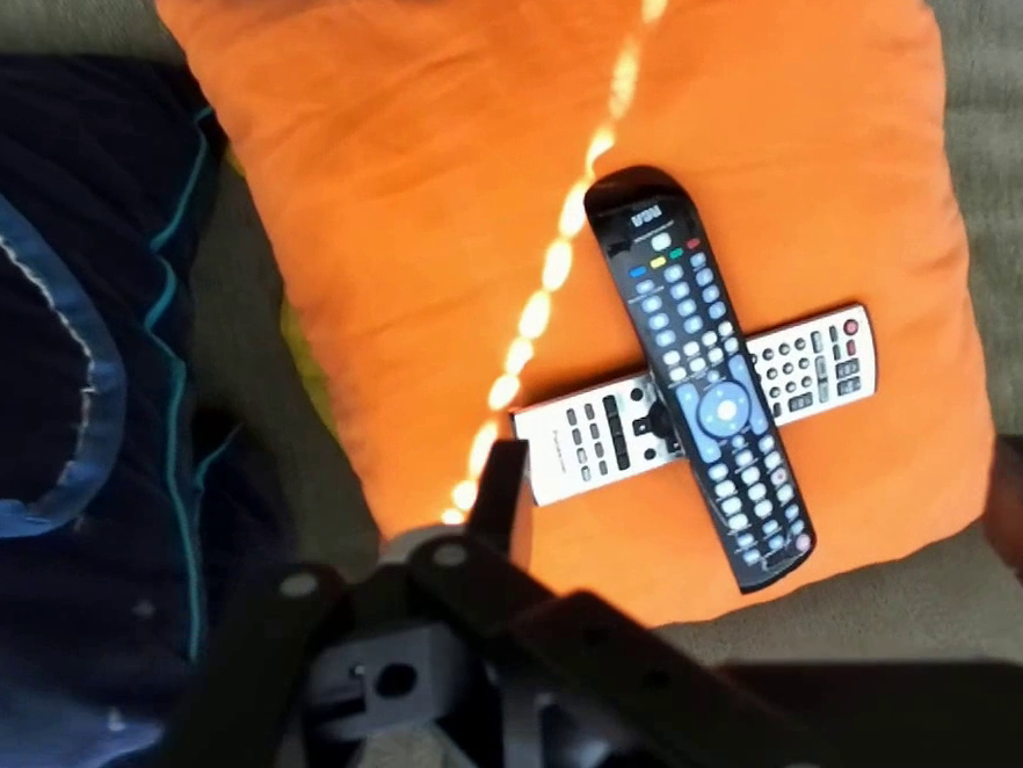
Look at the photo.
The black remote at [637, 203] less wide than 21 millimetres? No
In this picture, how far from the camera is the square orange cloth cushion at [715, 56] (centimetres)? It's about 38 centimetres away.
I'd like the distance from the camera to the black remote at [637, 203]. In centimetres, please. Estimated at 37 centimetres.
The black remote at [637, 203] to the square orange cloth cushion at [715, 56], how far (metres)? They're about 0.08 metres apart.
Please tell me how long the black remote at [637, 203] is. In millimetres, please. It's 199 millimetres long.
